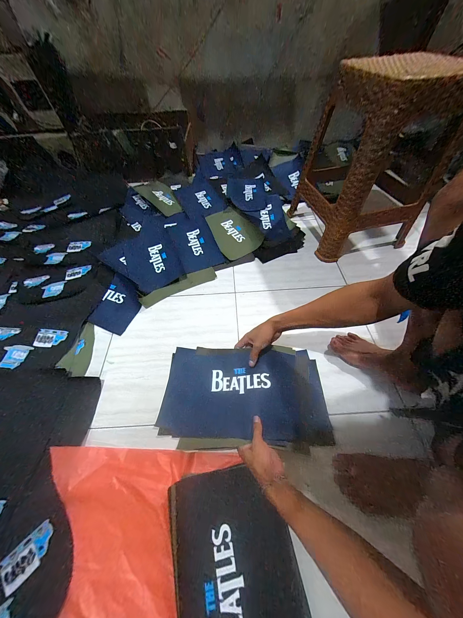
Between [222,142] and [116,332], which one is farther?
[222,142]

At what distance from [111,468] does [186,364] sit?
0.28m

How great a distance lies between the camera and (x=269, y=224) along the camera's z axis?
3.107 feet

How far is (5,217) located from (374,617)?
173.5 cm

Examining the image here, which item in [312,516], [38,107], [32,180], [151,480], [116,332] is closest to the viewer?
[312,516]

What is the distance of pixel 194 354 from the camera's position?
0.60 m

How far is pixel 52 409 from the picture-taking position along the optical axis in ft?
1.73

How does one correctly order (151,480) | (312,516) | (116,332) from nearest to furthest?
(312,516) < (151,480) < (116,332)

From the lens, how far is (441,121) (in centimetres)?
53.3

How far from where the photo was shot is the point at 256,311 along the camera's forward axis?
27.10 inches

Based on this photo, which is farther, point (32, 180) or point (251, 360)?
point (32, 180)

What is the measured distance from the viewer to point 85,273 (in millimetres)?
817

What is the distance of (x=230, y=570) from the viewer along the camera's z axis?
1.208ft

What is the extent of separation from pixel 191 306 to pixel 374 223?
0.72 metres

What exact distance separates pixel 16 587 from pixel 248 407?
0.53 metres

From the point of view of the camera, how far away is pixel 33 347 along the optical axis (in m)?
0.63

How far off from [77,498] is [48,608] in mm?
144

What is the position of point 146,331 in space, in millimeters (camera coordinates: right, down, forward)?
(-274, 72, 658)

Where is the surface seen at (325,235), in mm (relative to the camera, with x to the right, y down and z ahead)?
(348, -272, 754)

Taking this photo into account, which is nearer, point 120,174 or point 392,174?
point 392,174

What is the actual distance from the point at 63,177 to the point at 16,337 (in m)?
1.13

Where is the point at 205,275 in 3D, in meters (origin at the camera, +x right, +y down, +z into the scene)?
(-0.098, -0.127, 0.779)

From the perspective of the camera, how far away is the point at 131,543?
0.39 metres
